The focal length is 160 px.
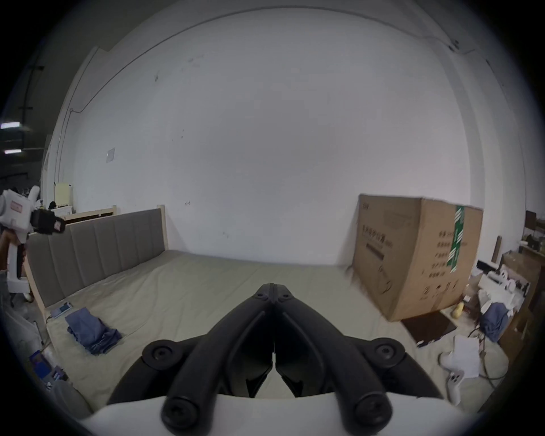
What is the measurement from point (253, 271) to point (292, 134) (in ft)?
3.024

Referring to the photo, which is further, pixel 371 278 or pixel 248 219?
pixel 248 219

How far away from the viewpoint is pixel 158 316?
0.456m

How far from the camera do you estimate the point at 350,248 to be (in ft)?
3.414

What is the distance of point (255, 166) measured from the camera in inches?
41.14

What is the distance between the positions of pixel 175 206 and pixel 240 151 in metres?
0.697

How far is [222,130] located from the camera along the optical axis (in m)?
1.033

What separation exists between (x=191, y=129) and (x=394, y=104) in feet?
5.314

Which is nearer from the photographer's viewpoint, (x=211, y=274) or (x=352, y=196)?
(x=211, y=274)

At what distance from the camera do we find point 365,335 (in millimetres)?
412

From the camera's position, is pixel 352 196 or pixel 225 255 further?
pixel 225 255

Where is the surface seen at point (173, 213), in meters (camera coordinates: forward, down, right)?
(1.180, -0.044, -0.814)

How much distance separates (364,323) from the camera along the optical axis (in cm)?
47.4

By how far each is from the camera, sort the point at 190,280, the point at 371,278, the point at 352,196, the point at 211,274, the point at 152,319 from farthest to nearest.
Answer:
the point at 352,196
the point at 211,274
the point at 190,280
the point at 371,278
the point at 152,319

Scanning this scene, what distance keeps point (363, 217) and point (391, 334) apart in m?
0.708

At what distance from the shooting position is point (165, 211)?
118.8 centimetres

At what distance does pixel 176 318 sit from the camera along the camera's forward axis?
47.2cm

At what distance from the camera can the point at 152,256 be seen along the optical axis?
3.351 feet

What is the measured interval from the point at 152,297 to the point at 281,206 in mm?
913

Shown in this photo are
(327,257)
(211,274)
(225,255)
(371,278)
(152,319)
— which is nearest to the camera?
(152,319)

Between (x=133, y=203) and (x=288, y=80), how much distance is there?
5.803ft

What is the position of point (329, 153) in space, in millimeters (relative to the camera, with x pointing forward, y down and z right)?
(967, -425, 374)

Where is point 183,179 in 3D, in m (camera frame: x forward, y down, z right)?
(1.126, -0.305, -0.700)
